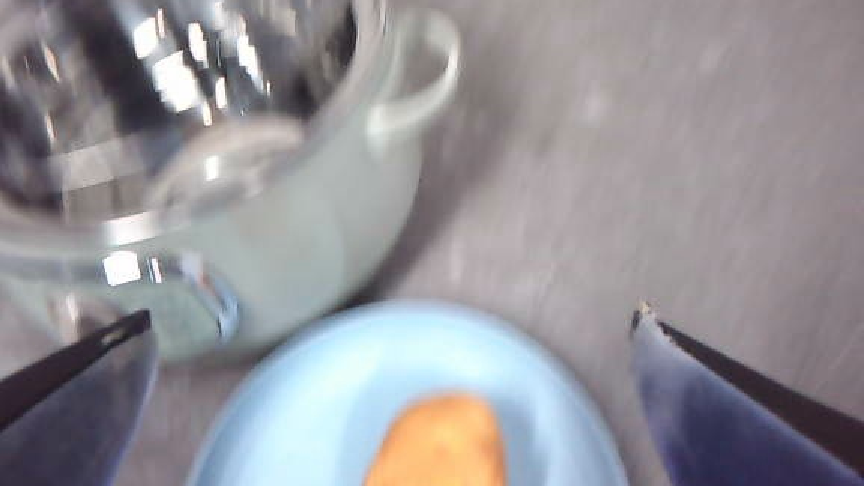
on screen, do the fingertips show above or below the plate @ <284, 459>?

above

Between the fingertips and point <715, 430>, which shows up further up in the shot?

the fingertips

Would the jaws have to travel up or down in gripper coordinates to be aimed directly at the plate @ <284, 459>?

down

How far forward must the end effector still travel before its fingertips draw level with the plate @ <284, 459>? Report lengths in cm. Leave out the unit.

15.4

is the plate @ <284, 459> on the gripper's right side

no

